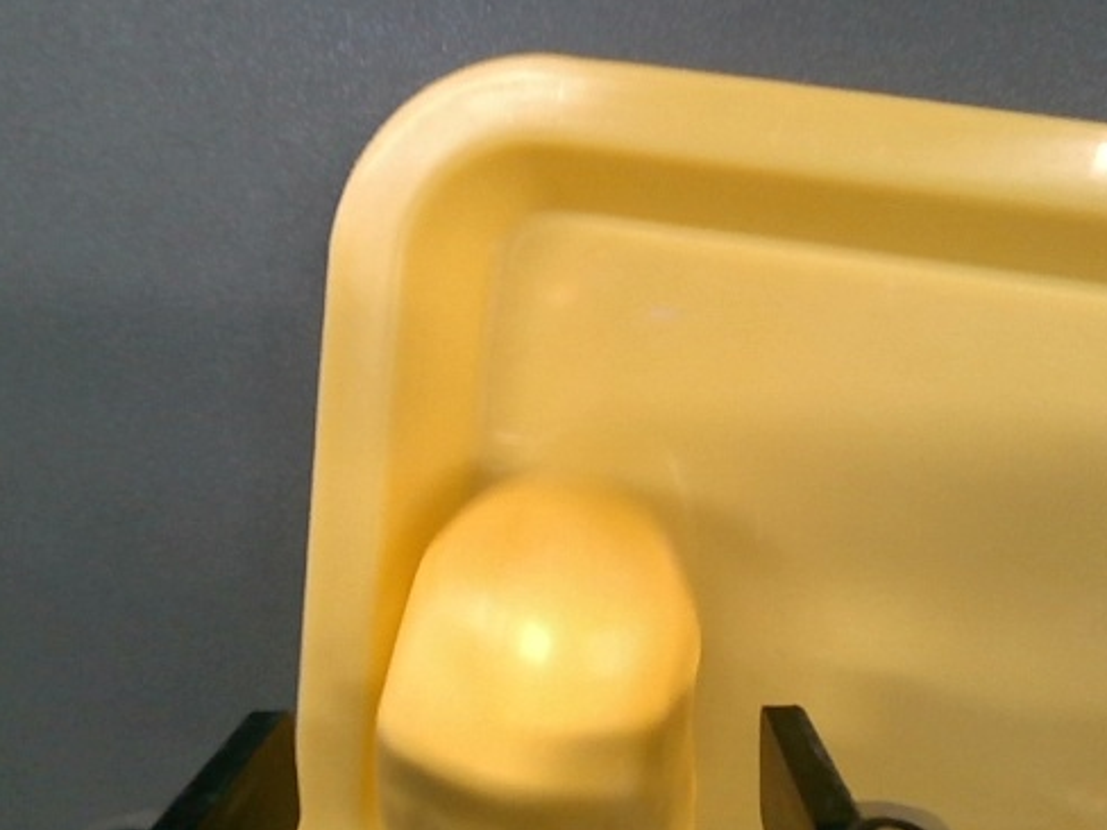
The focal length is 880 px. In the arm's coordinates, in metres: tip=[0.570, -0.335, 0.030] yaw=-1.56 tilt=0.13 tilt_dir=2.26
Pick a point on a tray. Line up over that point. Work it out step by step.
Tray: at (944, 375)
Where the gripper would land: (530, 772)
Gap right in the image ≈ 0.081 m
Gap up in the image ≈ 0.071 m
Image right, in the arm's axes = (cos(yaw), sin(yaw)) = (cos(-1.56), sin(-1.56)) = (0.011, -1.000)
Image up, in the arm's axes = (-sin(yaw), cos(yaw)) = (1.000, 0.011)
Move = gap right × image right + gap up × image up = 0.081 × (0.011, -1.000) + 0.071 × (1.000, 0.011) = (0.072, -0.080) m
New position = tip + move = (0.570, -0.335) + (0.072, -0.080) = (0.642, -0.415) m
Distance to move = √(0.072² + (-0.080)²) = 0.108 m
Lined up before moving (within 0.02 m)? 0.108 ≥ 0.02, so no
